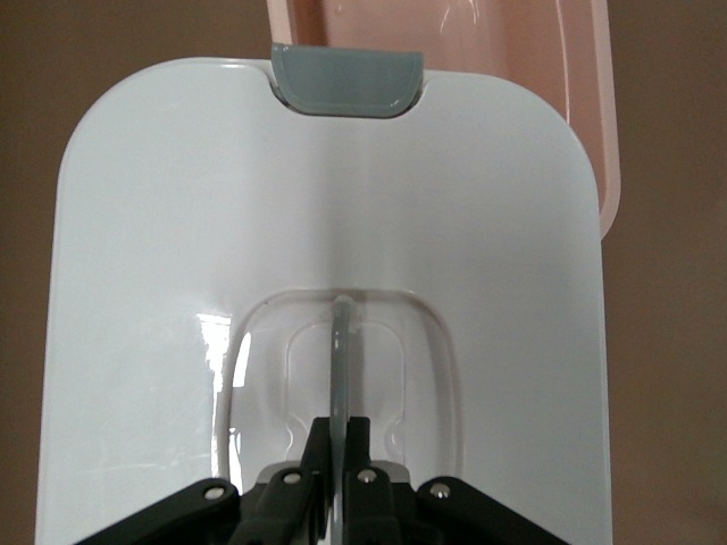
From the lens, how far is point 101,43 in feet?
1.303

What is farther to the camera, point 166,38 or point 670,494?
point 670,494

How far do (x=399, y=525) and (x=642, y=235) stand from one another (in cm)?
48.1

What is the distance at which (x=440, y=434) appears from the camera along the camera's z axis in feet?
0.595

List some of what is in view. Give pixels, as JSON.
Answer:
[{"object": "thin clear handle", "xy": [341, 365]}]

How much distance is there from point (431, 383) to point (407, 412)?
16mm

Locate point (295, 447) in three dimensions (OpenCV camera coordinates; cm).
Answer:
(-2.9, 6.9, 17.9)

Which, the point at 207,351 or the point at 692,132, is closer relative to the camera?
the point at 207,351

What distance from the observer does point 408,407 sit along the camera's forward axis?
7.20 inches

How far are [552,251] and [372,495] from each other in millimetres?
130

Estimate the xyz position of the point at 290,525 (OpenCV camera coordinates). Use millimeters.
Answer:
(-16, 52, 92)

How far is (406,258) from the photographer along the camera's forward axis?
0.186m

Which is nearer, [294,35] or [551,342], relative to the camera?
[551,342]

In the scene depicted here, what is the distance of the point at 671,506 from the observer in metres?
0.487

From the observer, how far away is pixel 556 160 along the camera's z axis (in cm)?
19.1

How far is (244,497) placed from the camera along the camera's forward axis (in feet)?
0.379

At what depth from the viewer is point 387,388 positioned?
18.3 centimetres

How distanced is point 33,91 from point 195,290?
0.362 metres
